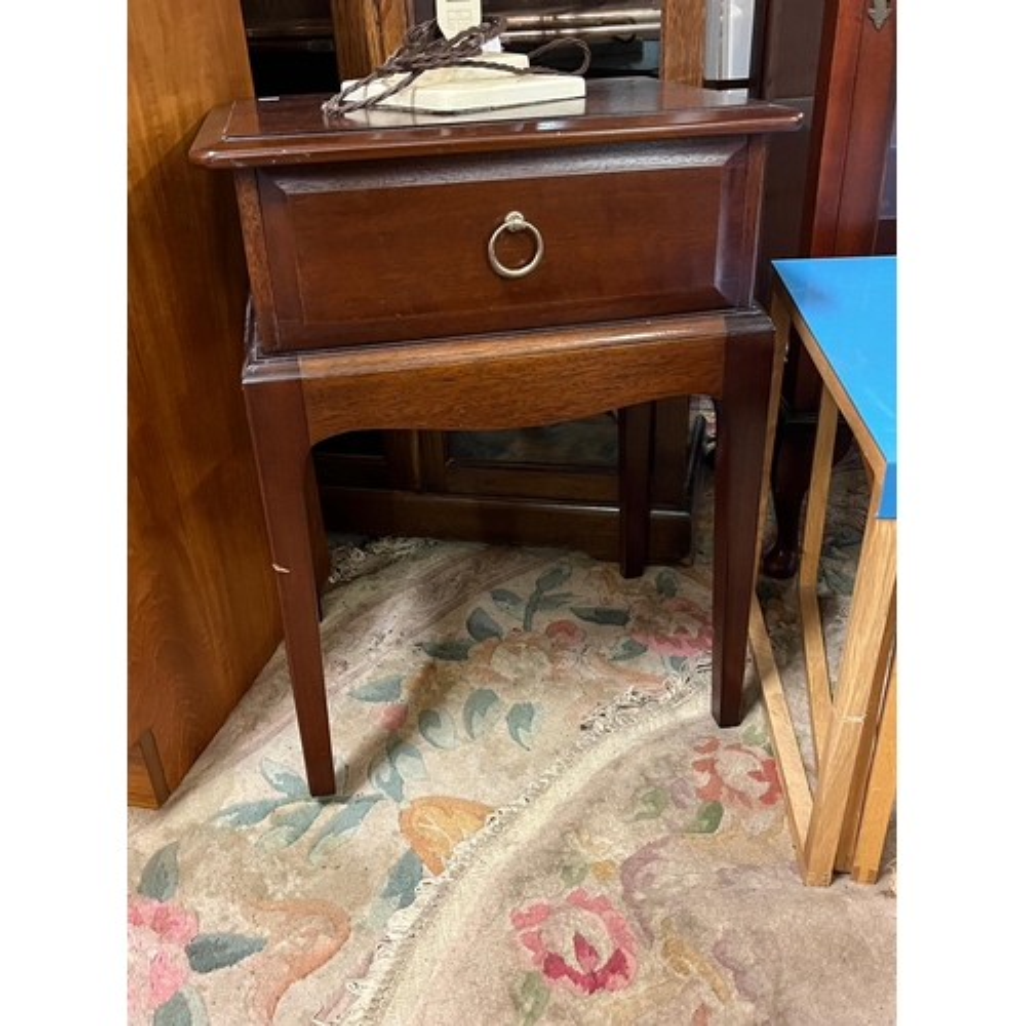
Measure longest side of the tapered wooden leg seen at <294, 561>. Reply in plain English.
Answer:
Roughly 36.1 cm at its longest.
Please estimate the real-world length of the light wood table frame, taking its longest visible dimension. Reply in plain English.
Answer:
It comes to about 52.4 cm.
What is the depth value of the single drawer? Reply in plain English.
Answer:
Its depth is about 116.5 cm.
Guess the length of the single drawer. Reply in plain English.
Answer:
38.9 cm.
